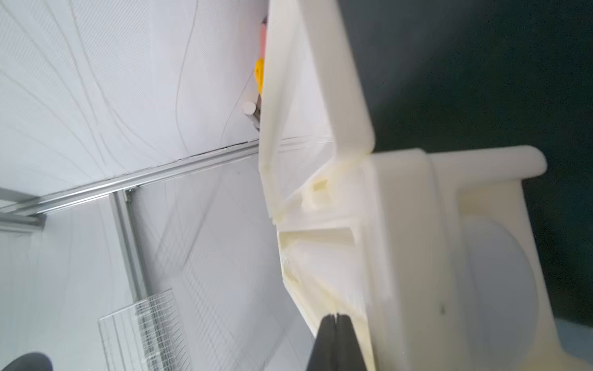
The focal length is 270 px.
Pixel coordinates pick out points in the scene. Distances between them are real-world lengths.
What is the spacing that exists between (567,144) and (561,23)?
0.037 meters

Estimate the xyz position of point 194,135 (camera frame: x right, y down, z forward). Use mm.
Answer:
(-231, -110, 655)

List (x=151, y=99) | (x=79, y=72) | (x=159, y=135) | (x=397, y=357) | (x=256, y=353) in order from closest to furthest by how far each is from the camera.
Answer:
(x=397, y=357)
(x=79, y=72)
(x=151, y=99)
(x=159, y=135)
(x=256, y=353)

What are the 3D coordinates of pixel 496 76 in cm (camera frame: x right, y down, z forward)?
(8.2, -4.2, 10.2)

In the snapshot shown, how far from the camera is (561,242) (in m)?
0.094

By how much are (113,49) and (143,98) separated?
11.5cm

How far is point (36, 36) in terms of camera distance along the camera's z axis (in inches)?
13.10

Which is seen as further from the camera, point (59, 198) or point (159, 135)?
point (59, 198)

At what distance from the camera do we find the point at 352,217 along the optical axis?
0.245 feet

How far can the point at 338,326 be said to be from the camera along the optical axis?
0.281 feet

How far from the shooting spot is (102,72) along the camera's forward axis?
40.9 centimetres

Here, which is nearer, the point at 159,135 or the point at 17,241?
the point at 159,135

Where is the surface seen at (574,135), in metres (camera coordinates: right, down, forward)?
(0.095, -0.016, 0.082)

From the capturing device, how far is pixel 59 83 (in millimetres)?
405

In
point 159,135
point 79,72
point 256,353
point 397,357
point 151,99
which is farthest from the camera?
point 256,353

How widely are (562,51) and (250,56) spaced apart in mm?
453

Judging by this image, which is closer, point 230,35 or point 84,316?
point 230,35

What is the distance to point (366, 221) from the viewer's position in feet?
0.226

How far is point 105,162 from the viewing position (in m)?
0.643

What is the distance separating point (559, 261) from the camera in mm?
97

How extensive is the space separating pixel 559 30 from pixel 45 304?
35.94 inches

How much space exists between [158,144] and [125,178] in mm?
157
